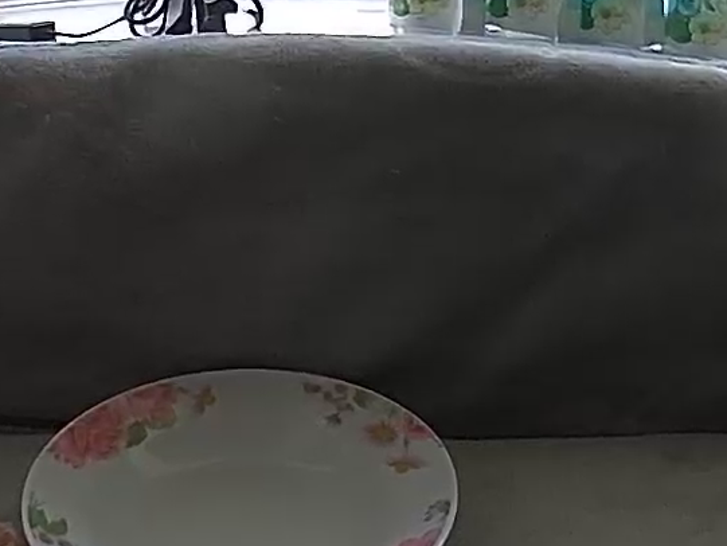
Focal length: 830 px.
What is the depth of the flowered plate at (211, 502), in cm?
33.4
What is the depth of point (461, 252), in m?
0.365
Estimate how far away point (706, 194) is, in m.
0.332
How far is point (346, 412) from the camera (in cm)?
39.0
